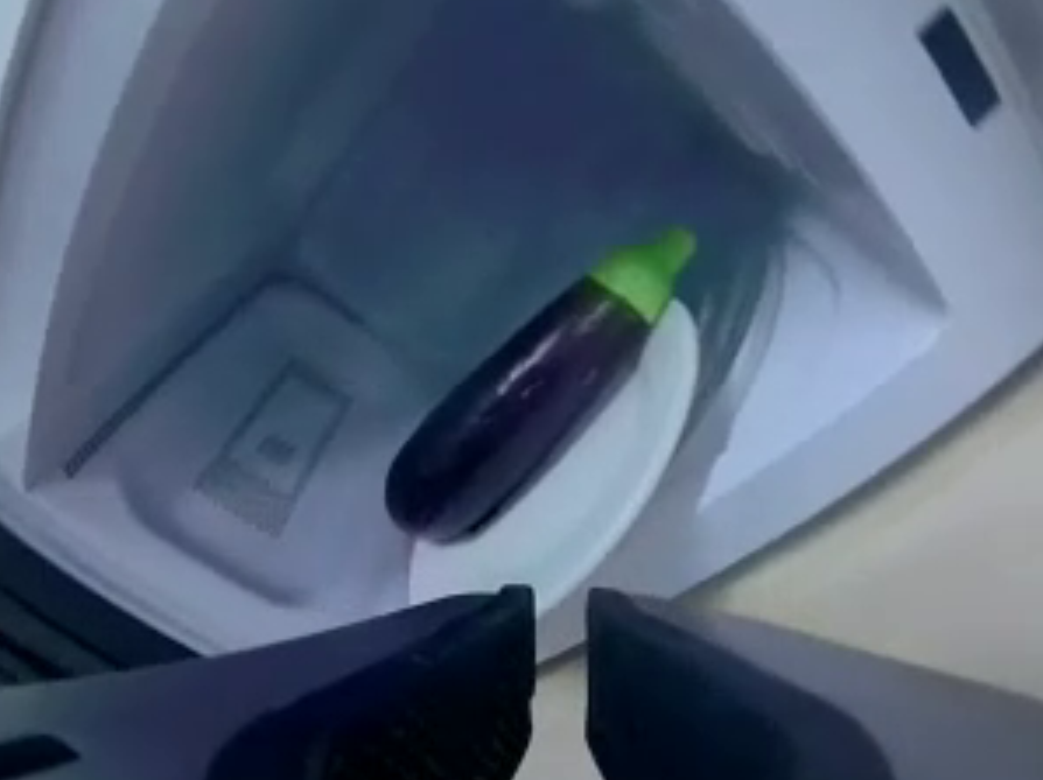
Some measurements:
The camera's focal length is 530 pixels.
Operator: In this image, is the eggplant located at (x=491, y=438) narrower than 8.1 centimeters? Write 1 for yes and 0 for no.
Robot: 1
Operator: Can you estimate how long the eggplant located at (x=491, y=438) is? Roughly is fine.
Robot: 16 centimeters
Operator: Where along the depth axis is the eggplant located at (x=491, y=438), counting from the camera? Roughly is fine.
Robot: 18 centimeters
